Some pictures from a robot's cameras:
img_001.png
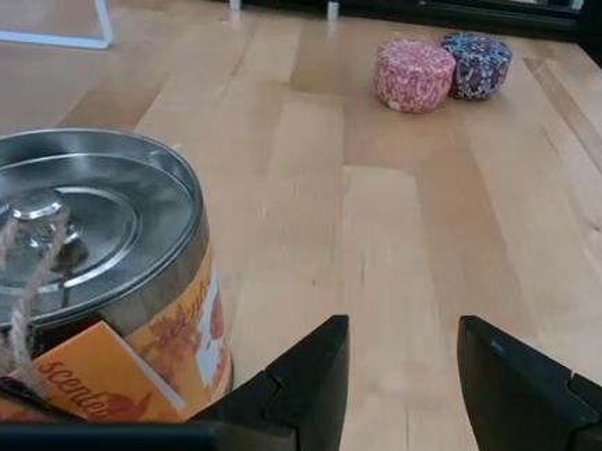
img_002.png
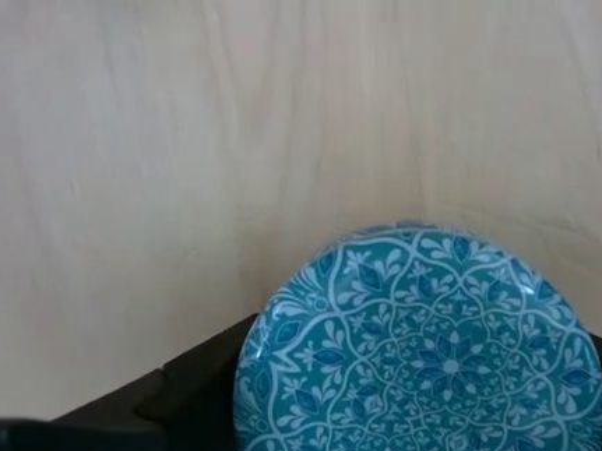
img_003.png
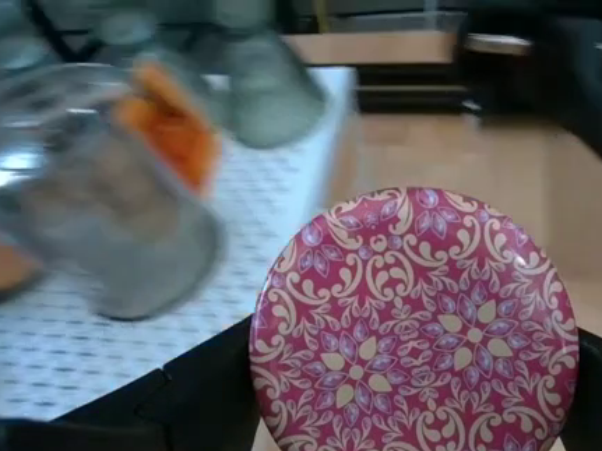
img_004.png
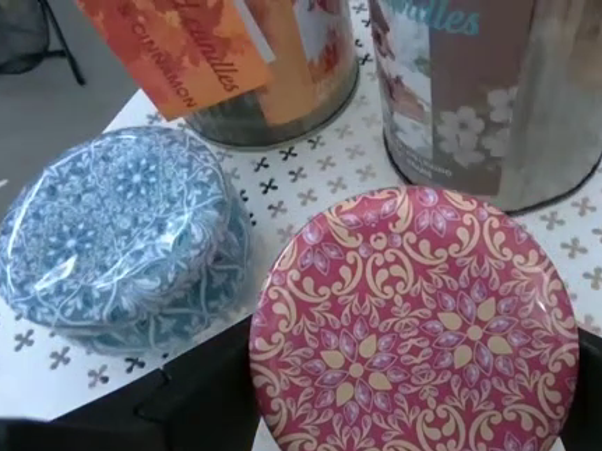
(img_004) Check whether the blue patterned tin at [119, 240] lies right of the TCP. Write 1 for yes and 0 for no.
0
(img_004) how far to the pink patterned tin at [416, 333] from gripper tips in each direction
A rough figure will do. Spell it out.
right: zero inches, up: one inch and back: one inch
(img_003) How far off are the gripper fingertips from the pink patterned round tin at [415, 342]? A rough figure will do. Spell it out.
one inch
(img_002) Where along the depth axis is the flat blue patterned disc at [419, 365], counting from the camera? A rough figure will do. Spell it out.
three inches
